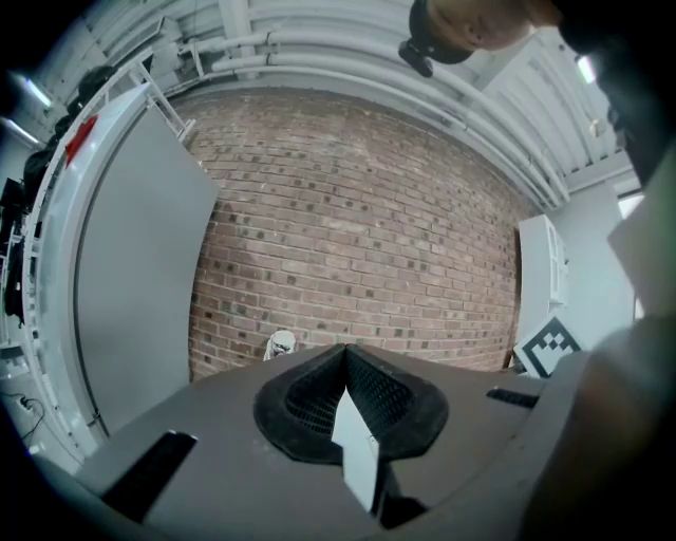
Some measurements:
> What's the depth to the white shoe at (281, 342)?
It's roughly 52.6 centimeters from the lens.
